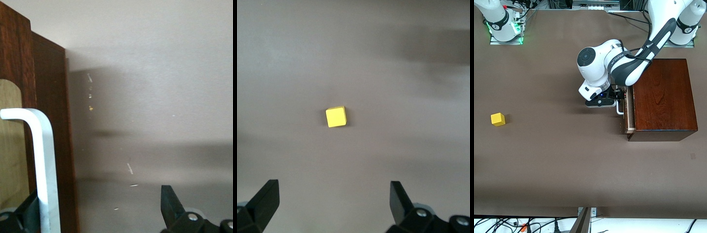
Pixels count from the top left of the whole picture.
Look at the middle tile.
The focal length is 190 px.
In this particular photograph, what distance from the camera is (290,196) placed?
61.9 centimetres

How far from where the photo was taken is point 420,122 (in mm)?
574

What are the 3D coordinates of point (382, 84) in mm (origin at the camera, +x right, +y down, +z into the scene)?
(84, -93, 559)

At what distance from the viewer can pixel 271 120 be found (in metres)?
0.580

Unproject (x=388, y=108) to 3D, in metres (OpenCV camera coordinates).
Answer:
(0.106, -0.023, 0.570)

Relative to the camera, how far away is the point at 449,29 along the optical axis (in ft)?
1.748

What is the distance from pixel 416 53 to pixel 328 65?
0.829ft

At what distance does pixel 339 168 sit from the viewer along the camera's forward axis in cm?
60.1

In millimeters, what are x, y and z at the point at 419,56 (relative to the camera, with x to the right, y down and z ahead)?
(188, -173, 545)

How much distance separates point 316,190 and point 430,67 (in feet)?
1.702

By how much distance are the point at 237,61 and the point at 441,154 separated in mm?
684

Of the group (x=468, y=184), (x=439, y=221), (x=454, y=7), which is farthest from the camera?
(x=468, y=184)

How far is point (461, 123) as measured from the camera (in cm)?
57.3

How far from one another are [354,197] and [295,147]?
25.1 cm

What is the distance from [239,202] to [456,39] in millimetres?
851

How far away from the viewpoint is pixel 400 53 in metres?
0.545

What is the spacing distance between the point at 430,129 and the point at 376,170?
0.207 meters

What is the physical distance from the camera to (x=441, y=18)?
0.529m

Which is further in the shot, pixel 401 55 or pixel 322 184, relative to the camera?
pixel 322 184

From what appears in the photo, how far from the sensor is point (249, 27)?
53.8 centimetres

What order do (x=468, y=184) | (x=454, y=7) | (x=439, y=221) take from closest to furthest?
1. (x=439, y=221)
2. (x=454, y=7)
3. (x=468, y=184)

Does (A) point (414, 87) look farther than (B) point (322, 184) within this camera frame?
No

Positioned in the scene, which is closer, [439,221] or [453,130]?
[439,221]
